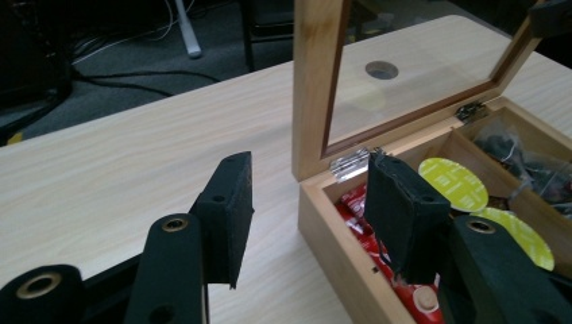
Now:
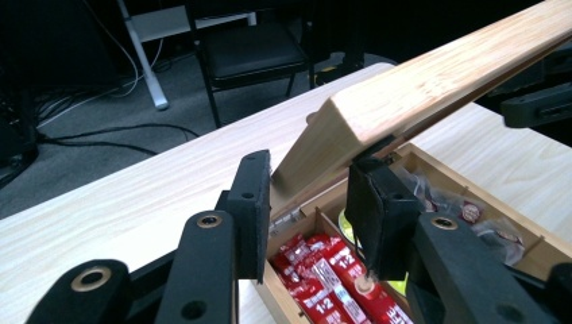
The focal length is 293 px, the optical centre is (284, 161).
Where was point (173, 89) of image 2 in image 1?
[207, 38]
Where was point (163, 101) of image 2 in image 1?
[197, 49]
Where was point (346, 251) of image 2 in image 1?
hidden
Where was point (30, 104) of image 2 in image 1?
[66, 39]
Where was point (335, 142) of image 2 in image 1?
moved
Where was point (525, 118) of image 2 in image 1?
moved
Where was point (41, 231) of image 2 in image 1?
[78, 152]
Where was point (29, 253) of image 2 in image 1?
[66, 172]
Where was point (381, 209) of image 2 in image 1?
on the gripper
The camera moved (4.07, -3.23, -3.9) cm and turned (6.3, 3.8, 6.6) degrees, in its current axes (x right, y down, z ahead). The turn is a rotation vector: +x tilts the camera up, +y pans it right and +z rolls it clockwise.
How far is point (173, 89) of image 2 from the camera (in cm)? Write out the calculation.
Match in image 1: (207, 38)
Lens distortion: small
Corrected for the turn = (207, 38) rotated by (-6.3, -3.8, -6.6) degrees = (177, 83)
Shift in y = 83 - 89 = -6 px, too small to triangulate
Estimated depth ~ 184.4 cm
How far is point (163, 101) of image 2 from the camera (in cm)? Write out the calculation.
Match in image 1: (197, 49)
Lens distortion: small
Corrected for the turn = (197, 49) rotated by (-6.3, -3.8, -6.6) degrees = (168, 94)
Shift in y = 94 - 101 = -7 px, too small to triangulate
Estimated depth ~ 168.1 cm
